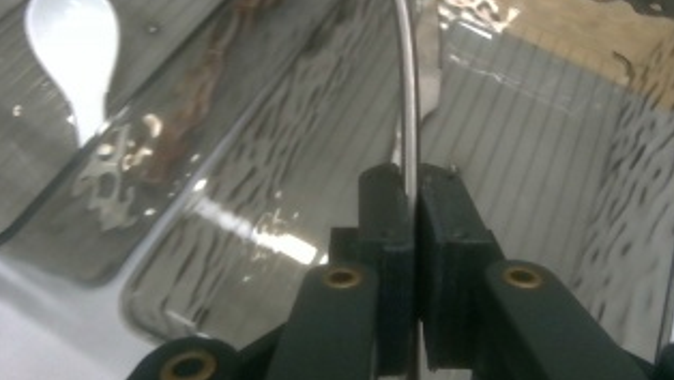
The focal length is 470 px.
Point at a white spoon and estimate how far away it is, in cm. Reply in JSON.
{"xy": [69, 18], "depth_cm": 23.8}
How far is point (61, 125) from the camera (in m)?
0.24
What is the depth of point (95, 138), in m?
0.15
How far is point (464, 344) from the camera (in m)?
0.08
